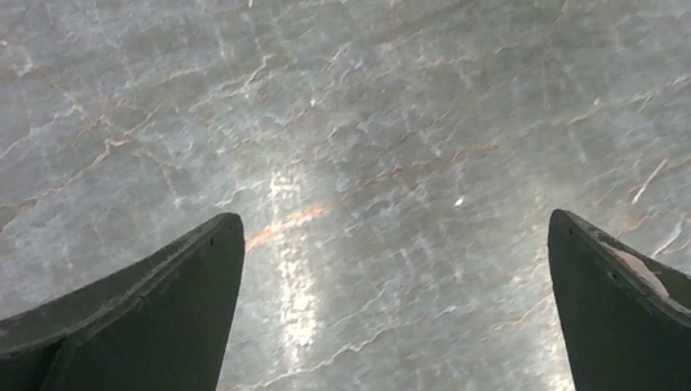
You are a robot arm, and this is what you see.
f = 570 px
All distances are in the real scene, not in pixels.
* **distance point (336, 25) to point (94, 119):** 15.5 cm
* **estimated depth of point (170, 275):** 10.3 cm
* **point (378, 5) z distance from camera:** 33.9 cm
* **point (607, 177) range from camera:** 33.7 cm
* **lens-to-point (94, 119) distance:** 35.2 cm
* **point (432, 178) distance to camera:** 34.3 cm
